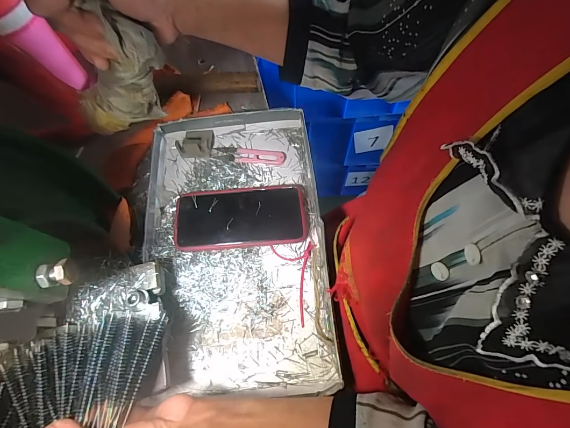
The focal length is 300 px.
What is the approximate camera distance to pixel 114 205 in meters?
0.367

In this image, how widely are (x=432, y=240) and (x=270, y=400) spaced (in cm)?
18.5

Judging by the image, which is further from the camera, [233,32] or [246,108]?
[246,108]

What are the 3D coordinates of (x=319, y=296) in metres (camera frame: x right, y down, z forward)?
(0.040, 0.097, 0.352)

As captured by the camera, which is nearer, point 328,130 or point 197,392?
point 197,392

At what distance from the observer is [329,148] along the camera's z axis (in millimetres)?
844

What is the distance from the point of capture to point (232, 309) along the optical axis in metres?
0.346

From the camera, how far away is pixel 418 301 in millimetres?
222

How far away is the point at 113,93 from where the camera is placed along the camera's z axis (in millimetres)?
264

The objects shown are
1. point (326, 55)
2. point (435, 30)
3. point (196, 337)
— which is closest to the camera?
point (435, 30)

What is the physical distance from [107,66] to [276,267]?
0.851ft

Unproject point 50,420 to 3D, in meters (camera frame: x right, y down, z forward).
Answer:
(-0.173, 0.152, 0.220)

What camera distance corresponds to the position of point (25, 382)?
0.230m

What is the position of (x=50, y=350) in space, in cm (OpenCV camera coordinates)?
(-19.3, 11.2, 24.6)

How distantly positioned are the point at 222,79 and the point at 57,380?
0.413 meters

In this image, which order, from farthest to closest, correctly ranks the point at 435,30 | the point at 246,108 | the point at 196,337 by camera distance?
1. the point at 246,108
2. the point at 196,337
3. the point at 435,30

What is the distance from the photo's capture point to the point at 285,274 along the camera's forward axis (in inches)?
14.31

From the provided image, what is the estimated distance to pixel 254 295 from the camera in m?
0.353

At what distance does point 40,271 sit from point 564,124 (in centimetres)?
28.1

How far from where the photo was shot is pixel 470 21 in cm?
18.5

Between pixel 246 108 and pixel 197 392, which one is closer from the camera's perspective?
pixel 197 392

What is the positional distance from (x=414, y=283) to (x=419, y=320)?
27 millimetres

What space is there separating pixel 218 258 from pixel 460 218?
268 mm
